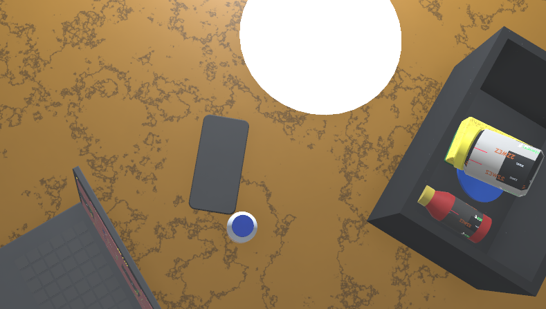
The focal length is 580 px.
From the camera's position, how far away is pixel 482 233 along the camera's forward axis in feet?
2.843

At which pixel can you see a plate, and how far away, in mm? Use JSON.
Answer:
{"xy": [320, 45], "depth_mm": 941}

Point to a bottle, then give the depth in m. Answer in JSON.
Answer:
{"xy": [241, 227], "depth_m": 0.789}

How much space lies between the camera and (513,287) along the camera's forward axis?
2.475ft

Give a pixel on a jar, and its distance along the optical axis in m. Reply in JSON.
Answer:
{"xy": [498, 160], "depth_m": 0.772}

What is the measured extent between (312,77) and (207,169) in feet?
0.736

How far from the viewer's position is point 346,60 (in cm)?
94.0

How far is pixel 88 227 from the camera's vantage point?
0.850m

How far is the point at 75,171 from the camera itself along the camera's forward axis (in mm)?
677

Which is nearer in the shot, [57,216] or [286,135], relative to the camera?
[57,216]

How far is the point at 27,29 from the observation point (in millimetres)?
906

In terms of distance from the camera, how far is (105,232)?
0.713m

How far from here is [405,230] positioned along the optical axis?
80.7 centimetres

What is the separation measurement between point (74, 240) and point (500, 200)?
660mm

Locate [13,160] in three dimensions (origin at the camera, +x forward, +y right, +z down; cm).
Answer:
(86.9, -39.2, 0.9)

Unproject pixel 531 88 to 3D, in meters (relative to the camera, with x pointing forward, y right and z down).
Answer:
(0.867, 0.386, -0.099)

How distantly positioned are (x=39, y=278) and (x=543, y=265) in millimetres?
688

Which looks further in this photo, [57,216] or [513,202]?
[513,202]

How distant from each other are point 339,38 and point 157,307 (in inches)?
20.59
